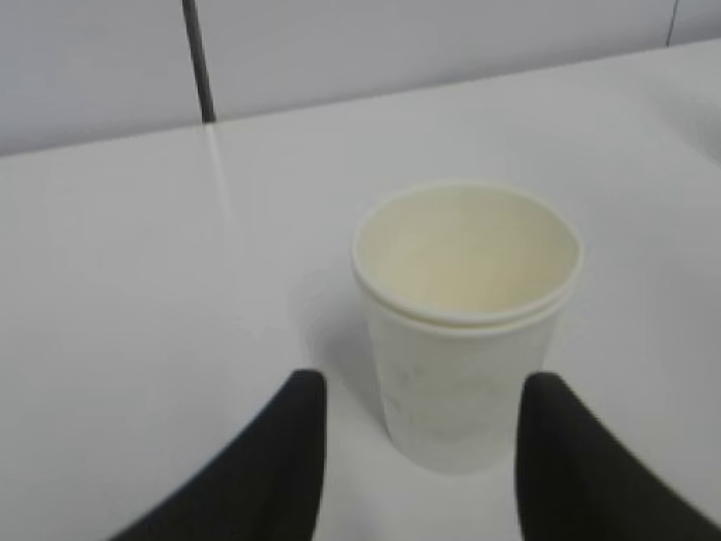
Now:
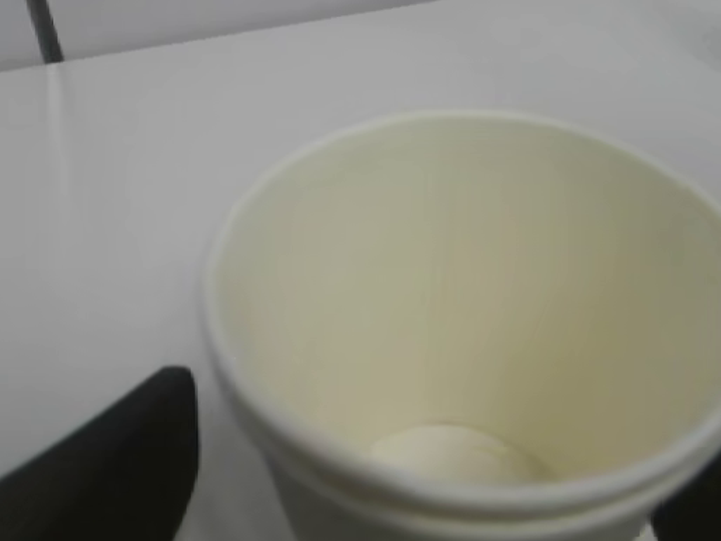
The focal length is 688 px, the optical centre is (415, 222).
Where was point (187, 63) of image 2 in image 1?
[298, 125]
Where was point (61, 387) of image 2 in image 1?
[239, 320]
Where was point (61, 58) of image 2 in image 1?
[214, 118]
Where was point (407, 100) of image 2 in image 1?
[449, 156]
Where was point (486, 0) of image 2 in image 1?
[516, 79]
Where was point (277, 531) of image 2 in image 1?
[358, 396]
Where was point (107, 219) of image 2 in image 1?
[255, 228]
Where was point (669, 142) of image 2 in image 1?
[631, 193]
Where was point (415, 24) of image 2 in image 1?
[461, 98]
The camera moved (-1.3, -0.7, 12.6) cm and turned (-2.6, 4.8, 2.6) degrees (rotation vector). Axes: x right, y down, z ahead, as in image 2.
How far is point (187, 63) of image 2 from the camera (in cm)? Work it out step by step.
Same point in image 1: (298, 125)
Lens distortion: small
Corrected for the turn = (298, 125) rotated by (2.6, -4.8, -2.6) degrees = (231, 98)
Shift in x = 231 - 187 = 44 px
Pixels from centre = 231 - 415 = -184 px
Depth = (focal length · move right - pixels from centre · move ahead) / shift = (688 · (-1.3) - (-184) · 12.6) / 44 = (-894.4 - (-2318.4)) / 44 = 1424 / 44 = 32.4 cm
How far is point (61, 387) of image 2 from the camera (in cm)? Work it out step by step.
Same point in image 1: (239, 320)
Lens distortion: small
Corrected for the turn = (239, 320) rotated by (2.6, -4.8, -2.6) degrees = (181, 300)
Shift in x = 181 - 61 = 120 px
Pixels from centre = 181 - 415 = -234 px
Depth = (focal length · move right - pixels from centre · move ahead) / shift = (688 · (-1.3) - (-234) · 12.6) / 120 = (-894.4 - (-2948.4)) / 120 = 2054 / 120 = 17.1 cm
